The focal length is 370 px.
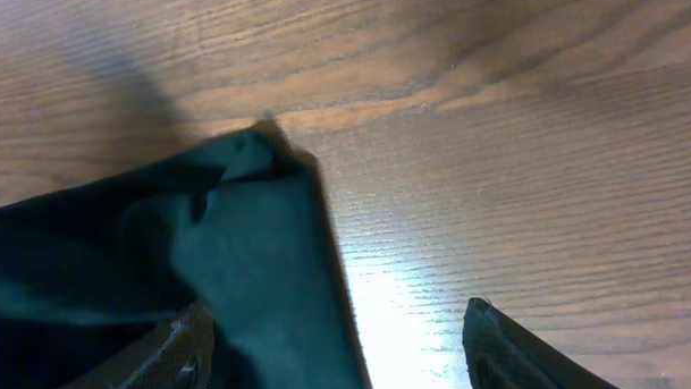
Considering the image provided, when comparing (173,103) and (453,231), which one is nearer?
(453,231)

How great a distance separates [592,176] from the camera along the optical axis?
0.223 meters

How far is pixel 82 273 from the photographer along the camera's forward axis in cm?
25.4

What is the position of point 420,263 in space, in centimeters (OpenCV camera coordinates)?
(5.1, 4.7, 25.2)

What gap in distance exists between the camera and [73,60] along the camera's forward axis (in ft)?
1.038

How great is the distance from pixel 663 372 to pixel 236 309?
0.274m

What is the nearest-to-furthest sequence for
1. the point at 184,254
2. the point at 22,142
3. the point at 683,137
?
the point at 683,137 < the point at 184,254 < the point at 22,142

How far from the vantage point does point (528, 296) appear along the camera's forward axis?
0.236 metres

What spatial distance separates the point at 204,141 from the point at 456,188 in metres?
0.193

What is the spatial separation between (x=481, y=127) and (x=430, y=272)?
0.101 m

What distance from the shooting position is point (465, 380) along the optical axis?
9.80 inches

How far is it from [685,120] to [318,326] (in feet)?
0.841

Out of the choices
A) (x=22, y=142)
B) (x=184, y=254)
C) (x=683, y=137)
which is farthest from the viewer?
(x=22, y=142)

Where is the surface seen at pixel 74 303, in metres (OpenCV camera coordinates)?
(-0.181, 0.073, 0.239)

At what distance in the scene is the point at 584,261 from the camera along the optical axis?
0.745 feet

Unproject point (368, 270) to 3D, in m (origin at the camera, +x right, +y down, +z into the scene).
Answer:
(0.016, 0.054, 0.261)

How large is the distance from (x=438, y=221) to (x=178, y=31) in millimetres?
248

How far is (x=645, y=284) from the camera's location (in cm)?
22.0

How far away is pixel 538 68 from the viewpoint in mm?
227

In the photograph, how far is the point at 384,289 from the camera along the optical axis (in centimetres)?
25.9

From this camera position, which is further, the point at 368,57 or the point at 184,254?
the point at 184,254

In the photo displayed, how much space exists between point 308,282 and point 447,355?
0.352ft
